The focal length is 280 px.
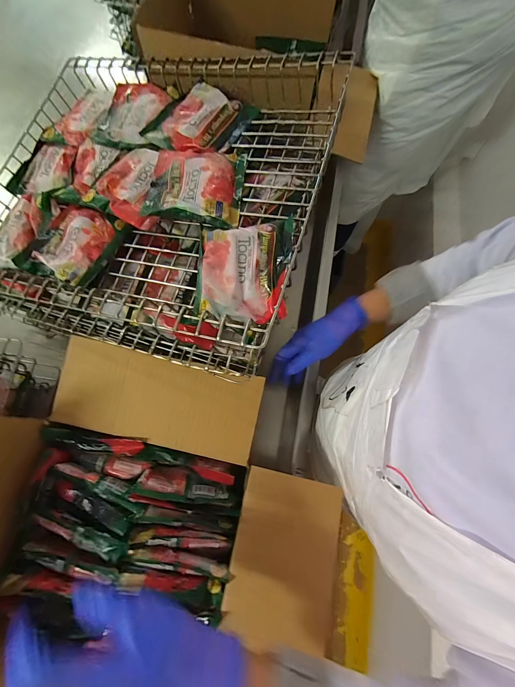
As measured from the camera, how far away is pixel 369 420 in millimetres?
250

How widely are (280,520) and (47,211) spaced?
57.0 centimetres

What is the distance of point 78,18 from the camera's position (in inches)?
30.93

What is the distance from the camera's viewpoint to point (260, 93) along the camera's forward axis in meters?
0.465

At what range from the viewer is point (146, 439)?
1.319 ft

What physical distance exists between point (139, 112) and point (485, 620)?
0.686 metres

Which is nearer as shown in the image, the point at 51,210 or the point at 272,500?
the point at 272,500

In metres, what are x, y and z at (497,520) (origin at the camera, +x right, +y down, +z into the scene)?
(0.119, 0.088, 0.139)

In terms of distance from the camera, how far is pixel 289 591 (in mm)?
349

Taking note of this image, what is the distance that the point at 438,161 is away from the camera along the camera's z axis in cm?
93.7

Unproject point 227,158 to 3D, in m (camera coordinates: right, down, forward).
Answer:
(-0.044, -0.273, 0.413)

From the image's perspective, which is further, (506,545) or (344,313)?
(344,313)

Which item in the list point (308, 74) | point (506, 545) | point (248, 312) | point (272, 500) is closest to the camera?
point (506, 545)

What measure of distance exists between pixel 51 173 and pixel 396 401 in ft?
1.978

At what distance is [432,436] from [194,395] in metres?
0.300

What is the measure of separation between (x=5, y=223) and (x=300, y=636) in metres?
0.696

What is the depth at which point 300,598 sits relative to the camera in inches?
13.57

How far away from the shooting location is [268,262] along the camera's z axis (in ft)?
1.145

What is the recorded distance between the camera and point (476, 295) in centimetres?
21.4

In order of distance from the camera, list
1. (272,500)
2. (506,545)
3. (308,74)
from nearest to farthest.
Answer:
1. (506,545)
2. (272,500)
3. (308,74)

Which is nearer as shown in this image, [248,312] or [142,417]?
[248,312]

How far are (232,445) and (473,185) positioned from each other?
3.845 feet

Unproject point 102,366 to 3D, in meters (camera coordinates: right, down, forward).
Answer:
(-0.224, 0.033, 0.405)
